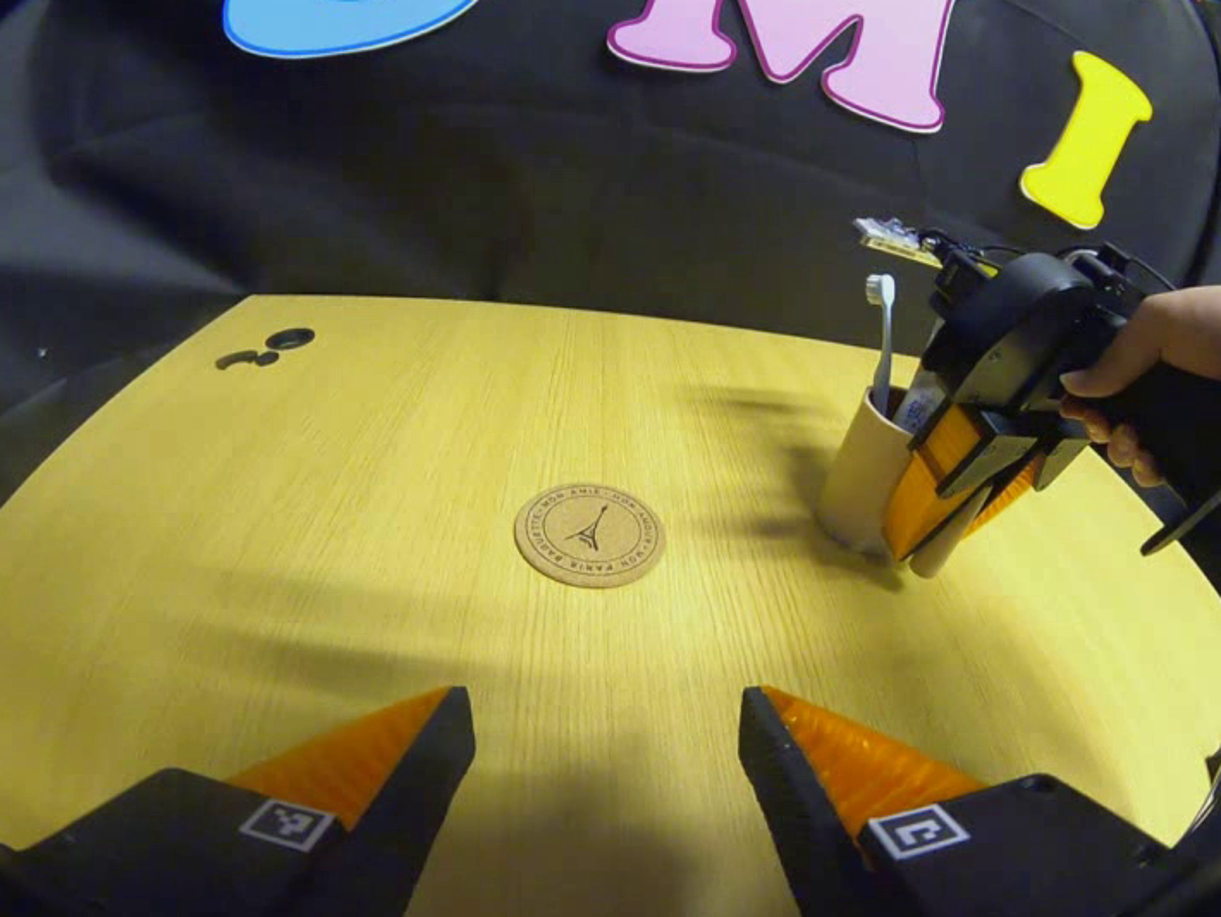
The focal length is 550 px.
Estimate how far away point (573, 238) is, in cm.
52.7
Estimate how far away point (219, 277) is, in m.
0.490
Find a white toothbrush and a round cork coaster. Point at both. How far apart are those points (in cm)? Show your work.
White toothbrush: at (881, 291), depth ~ 29.7 cm
Round cork coaster: at (590, 532), depth ~ 32.7 cm
Offset across the image ~ 24.5 cm
Depth offset = 32.7 - 29.7 = 3.0 cm
Distance = sqrt(offset across the image**2 + depth offset**2) = sqrt(24.5**2 + 3.0**2) = 24.7 cm
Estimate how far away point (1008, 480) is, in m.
0.245
